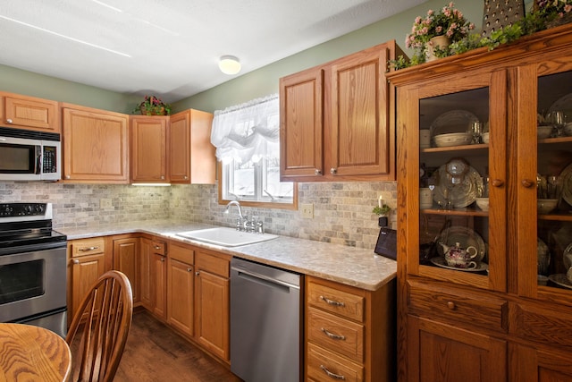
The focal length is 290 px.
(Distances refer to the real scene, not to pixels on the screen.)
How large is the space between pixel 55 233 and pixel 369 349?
8.75ft

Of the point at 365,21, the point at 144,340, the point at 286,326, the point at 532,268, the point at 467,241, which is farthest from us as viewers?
the point at 144,340

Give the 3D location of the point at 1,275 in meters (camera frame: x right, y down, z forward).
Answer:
(-2.15, 0.63, 2.20)

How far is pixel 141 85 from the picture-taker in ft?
10.4

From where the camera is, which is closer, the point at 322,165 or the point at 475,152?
the point at 475,152

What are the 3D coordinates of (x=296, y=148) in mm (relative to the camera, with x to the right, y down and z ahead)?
(72, -301, 2039)

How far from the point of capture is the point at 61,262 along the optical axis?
2430 millimetres

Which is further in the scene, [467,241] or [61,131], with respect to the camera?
[61,131]

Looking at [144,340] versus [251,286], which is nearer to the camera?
[251,286]

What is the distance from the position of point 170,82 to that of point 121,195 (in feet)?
4.68

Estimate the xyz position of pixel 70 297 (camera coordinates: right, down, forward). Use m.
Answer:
(-1.91, 0.94, 2.57)

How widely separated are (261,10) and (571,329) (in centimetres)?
220

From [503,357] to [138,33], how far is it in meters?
2.83

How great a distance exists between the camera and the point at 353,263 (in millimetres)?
1677

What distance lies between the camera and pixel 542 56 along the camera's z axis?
44.2 inches

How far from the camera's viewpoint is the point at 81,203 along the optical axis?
3.11m

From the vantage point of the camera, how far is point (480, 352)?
4.13 feet

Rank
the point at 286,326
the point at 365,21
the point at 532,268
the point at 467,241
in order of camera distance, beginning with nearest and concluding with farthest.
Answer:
the point at 532,268, the point at 467,241, the point at 286,326, the point at 365,21

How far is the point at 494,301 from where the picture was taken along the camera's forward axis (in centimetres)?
123

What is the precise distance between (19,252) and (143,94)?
2079 millimetres

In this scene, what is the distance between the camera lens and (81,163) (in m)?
2.85

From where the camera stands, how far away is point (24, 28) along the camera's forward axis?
2041 mm

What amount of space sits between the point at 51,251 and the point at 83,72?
170 centimetres
